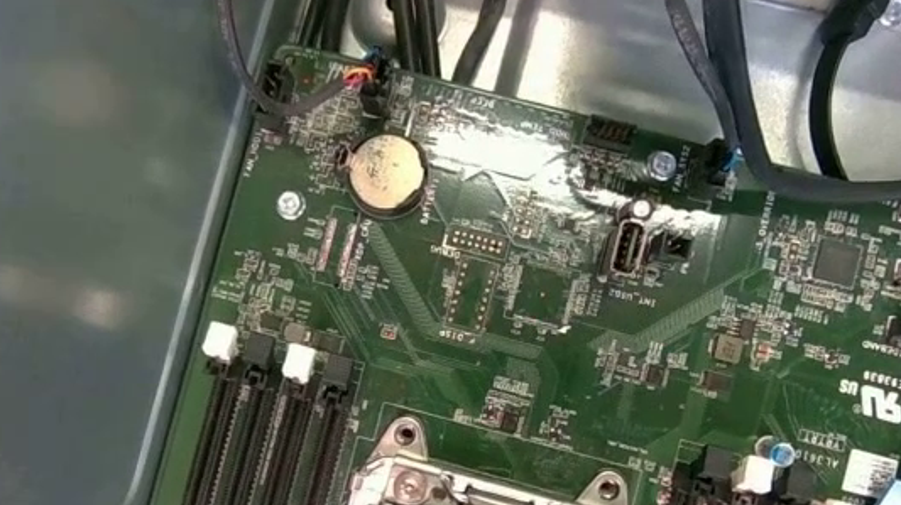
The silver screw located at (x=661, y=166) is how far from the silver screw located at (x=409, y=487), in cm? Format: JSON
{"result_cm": 10.8}

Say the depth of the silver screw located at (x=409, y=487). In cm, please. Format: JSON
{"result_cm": 17.4}

